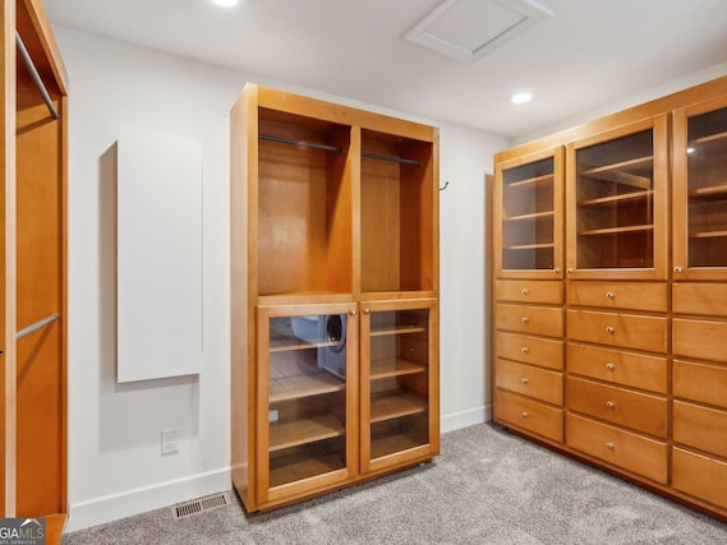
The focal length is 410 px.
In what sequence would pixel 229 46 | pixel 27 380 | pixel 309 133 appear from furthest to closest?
pixel 309 133 → pixel 229 46 → pixel 27 380

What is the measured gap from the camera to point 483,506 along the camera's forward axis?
215 centimetres

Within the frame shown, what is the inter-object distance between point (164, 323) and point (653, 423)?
2.68 metres

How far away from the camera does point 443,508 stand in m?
2.13

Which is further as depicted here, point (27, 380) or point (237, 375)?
point (237, 375)

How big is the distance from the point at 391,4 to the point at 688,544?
2772 millimetres

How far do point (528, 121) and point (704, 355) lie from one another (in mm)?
2071

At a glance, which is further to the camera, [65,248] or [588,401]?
[588,401]

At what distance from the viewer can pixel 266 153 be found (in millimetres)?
2409

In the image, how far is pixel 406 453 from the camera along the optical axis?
249 cm

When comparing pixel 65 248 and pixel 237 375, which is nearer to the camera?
pixel 65 248

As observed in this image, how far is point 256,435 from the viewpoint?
206 centimetres

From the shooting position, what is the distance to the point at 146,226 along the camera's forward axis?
2064 mm

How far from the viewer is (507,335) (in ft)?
10.0

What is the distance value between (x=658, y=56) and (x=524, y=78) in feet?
2.26

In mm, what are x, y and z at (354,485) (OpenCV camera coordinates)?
(-50, 1241, 2360)

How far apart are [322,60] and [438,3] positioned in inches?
30.2

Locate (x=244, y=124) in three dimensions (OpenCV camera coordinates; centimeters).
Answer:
(-61, -76, 209)

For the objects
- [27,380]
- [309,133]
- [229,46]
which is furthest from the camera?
[309,133]

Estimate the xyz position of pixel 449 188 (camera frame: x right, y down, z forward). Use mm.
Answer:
(685, -673, 3214)

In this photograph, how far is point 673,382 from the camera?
212 centimetres

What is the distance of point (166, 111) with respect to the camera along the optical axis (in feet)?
7.22

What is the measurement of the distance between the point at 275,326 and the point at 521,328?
1.82 meters
